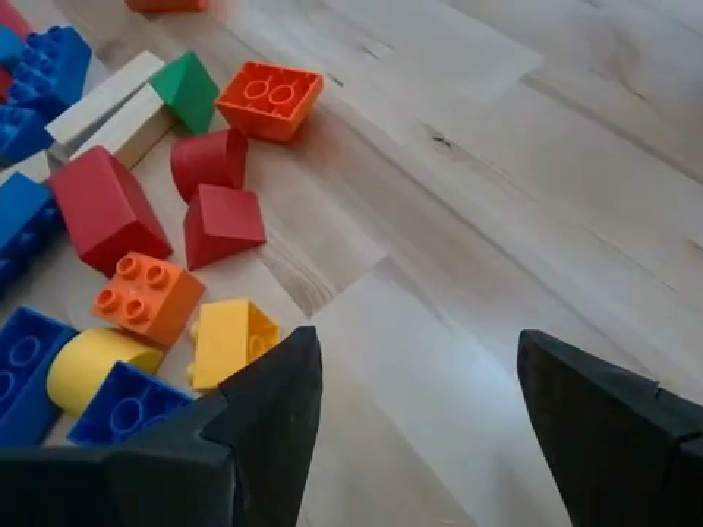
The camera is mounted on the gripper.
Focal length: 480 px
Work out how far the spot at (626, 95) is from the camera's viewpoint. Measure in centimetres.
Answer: 21.3
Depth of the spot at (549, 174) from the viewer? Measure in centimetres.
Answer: 20.4
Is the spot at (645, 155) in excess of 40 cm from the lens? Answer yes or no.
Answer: No.
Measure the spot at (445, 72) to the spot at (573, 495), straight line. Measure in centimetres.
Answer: 21.9
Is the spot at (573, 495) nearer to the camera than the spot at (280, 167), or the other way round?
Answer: spot at (573, 495)
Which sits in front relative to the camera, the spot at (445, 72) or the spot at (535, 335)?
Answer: spot at (535, 335)
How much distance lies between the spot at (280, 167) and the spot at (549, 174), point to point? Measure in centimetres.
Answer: 13.0
